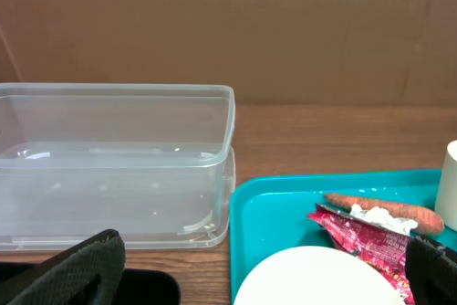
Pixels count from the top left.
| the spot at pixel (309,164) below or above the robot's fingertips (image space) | Above. |
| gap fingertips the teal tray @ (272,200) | 0.27 meters. |
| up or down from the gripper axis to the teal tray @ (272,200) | Down. |
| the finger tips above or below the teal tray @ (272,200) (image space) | Below. |
